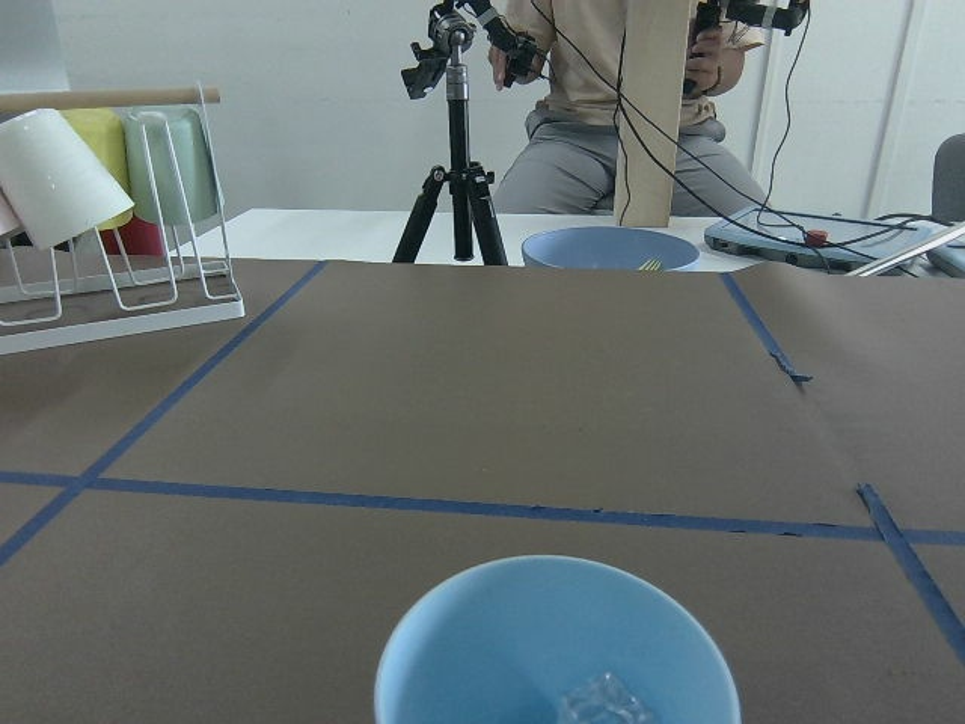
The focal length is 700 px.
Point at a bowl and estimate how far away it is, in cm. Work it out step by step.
Location: (584, 248)
Endpoints: (522, 246), (697, 249)
Size in pixels = sqrt((697 - 522)^2 + (249 - 246)^2) = 175 px
Physical size ≈ 19.6 cm
Distance = focal length * physical size / size in pixels = 700 * 19.6 / 175 = 78.4 cm
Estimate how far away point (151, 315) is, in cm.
55.0
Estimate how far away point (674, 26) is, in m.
1.122
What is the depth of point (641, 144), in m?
1.182
